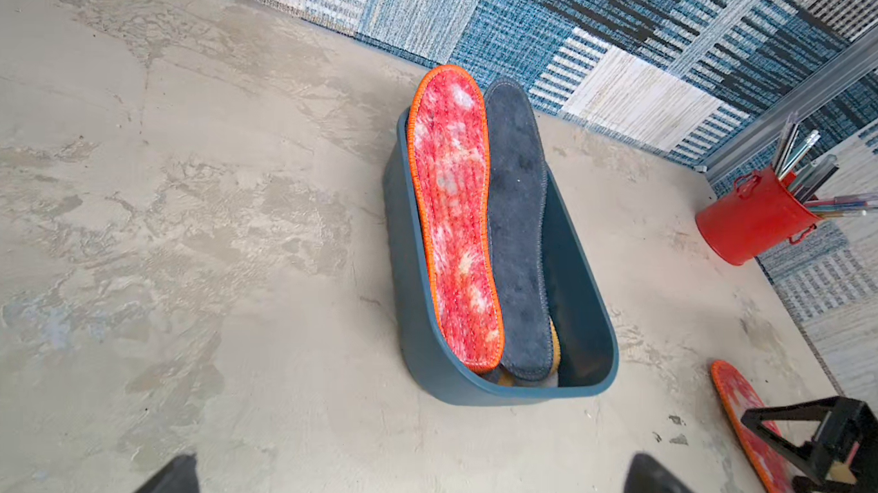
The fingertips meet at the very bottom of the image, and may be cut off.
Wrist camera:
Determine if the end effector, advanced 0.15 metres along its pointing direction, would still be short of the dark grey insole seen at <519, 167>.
yes

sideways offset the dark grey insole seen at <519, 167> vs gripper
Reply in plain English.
Just about 0.095 metres to the right.

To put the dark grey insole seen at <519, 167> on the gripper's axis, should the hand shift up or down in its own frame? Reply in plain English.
Shift down.

